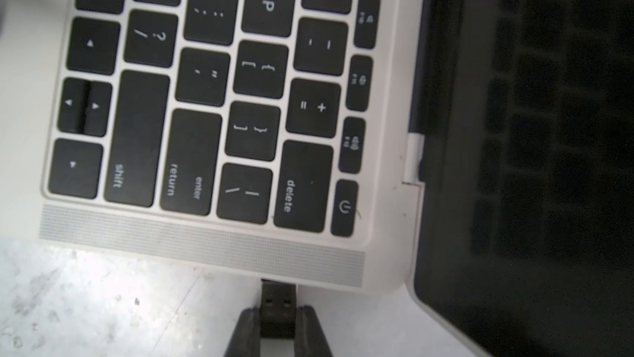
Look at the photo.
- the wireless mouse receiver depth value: 9.1 cm
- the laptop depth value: 9.0 cm
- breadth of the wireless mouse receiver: 1.2 cm
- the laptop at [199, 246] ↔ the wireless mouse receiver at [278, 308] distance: 3.2 cm
